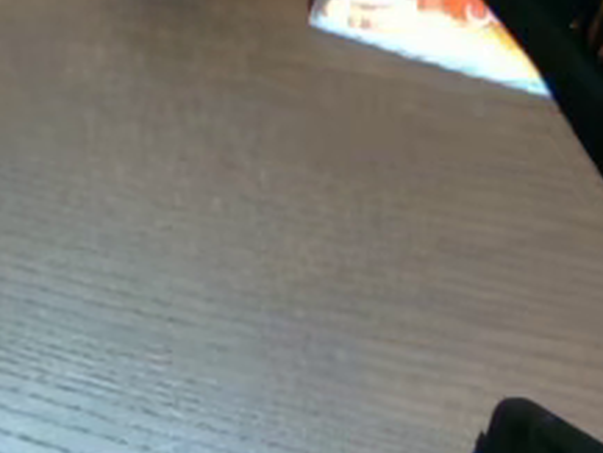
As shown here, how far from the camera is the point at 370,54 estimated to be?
0.893 feet

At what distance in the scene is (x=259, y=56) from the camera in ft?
0.88

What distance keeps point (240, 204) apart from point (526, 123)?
85 mm

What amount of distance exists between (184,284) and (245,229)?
0.081ft

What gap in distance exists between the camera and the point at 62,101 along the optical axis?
0.26 metres

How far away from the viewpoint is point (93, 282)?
0.27 m

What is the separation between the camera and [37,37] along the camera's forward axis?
0.850 feet

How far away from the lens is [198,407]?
277mm

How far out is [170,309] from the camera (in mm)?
273

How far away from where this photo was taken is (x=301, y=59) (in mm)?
270

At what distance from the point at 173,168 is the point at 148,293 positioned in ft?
0.13

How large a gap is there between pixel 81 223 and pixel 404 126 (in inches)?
3.90

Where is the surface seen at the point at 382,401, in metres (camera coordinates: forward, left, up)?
(0.283, -0.021, -0.050)

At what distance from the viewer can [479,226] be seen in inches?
11.08

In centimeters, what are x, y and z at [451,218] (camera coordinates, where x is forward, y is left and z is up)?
(28.0, -4.1, 0.3)

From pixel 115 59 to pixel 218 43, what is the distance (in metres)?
0.03

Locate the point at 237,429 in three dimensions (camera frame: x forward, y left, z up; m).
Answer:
(0.279, 0.020, -0.060)

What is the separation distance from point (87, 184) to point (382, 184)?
87mm
